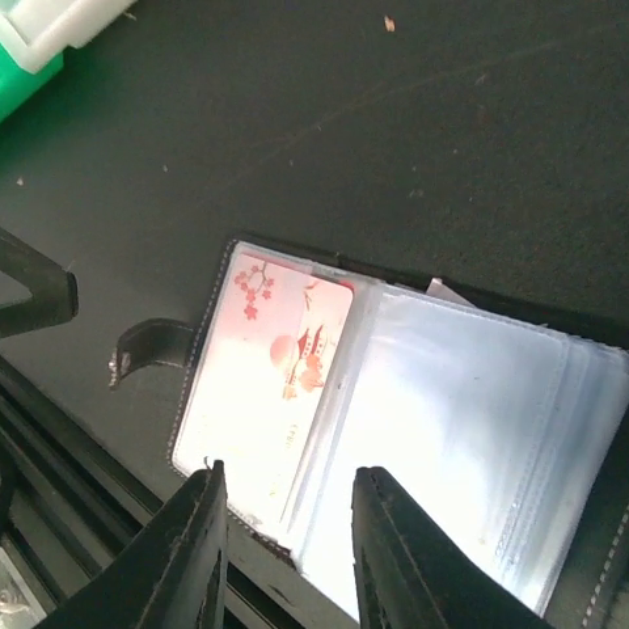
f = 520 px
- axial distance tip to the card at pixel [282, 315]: 9.3 cm
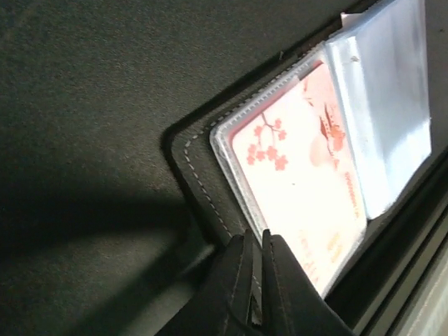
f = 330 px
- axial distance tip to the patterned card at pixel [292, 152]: 2.9 cm
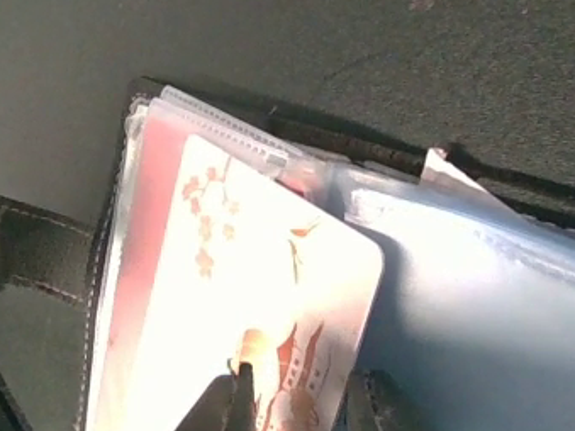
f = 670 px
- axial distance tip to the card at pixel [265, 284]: 1.8 cm
